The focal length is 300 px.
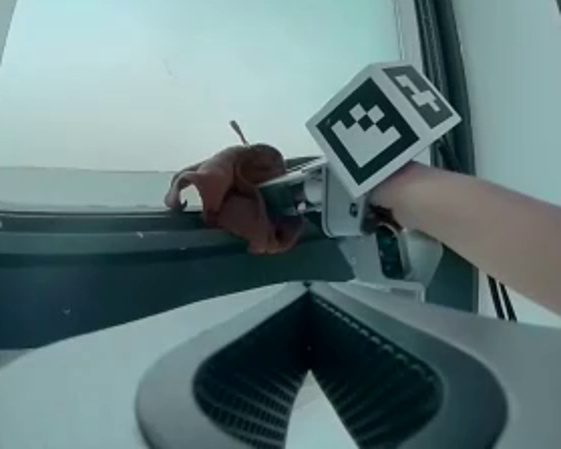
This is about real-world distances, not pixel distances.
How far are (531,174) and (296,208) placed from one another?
1.992ft

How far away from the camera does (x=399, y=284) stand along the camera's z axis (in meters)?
0.23

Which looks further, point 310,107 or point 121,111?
point 310,107

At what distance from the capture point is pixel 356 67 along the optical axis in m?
0.50

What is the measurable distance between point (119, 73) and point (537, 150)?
0.77 meters

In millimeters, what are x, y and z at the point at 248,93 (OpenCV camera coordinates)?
(-44, -170, 373)

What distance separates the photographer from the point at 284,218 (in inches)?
10.59

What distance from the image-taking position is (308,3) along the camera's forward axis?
0.42 meters

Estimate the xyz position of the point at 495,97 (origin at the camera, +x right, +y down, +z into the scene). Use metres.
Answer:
(0.503, -0.270, 0.565)

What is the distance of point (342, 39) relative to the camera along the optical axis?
0.47m

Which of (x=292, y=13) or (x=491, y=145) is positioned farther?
(x=491, y=145)

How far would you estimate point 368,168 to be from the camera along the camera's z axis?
0.18m

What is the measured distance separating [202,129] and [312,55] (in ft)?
0.77

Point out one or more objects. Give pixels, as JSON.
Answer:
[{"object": "cloth", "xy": [236, 194]}]

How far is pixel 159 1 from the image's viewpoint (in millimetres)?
286

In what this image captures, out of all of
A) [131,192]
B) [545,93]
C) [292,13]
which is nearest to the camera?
[131,192]

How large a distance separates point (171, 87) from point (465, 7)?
0.76 m

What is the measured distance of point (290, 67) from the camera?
40.9cm
